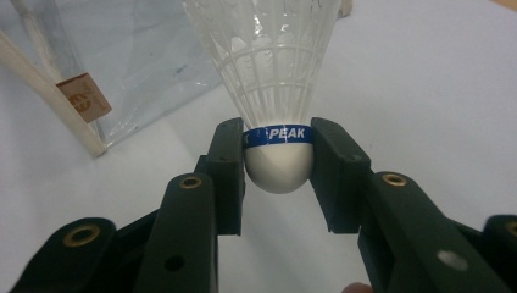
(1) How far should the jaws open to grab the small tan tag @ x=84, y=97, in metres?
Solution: 0.017 metres
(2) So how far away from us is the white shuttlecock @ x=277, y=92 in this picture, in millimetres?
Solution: 98 millimetres
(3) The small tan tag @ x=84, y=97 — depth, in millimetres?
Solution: 156 millimetres
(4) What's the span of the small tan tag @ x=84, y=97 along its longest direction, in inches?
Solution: 1.2 inches
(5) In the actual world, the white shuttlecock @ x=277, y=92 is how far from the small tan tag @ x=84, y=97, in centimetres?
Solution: 12.4 centimetres
